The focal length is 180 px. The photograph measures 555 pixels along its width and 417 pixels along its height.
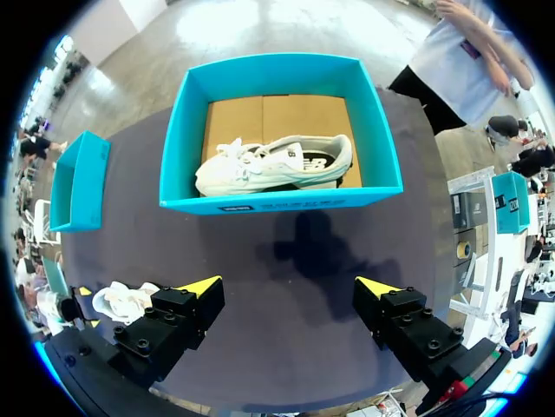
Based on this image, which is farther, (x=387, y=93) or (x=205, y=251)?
(x=387, y=93)

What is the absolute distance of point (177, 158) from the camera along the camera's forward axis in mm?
267

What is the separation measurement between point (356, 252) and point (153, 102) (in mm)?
2184

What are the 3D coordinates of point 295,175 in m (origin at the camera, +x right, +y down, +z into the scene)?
(0.008, -0.058, 0.272)

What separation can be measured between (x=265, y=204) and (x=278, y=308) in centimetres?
22.6

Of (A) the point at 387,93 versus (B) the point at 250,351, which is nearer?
(B) the point at 250,351

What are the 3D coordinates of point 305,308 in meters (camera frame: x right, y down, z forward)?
(0.034, 0.202, 0.350)

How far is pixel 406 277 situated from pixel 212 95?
0.656m

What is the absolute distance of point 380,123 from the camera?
0.262 m

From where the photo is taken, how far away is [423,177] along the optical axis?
1.270 ft

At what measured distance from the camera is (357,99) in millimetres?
322

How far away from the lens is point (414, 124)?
0.403 metres

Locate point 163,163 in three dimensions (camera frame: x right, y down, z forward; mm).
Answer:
(-199, -78, 230)

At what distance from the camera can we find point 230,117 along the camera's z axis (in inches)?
14.94

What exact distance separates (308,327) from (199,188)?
365 mm

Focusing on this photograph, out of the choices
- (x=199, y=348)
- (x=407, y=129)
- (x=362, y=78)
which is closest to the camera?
(x=362, y=78)

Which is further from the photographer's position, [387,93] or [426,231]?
[387,93]

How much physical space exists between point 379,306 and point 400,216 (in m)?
0.368

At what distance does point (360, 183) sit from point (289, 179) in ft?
0.589

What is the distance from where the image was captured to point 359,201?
30.8cm

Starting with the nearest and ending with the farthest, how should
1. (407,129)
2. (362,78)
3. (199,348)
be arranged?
(362,78) → (199,348) → (407,129)

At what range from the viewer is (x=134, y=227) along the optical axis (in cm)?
35.3

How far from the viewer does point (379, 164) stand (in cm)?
29.1
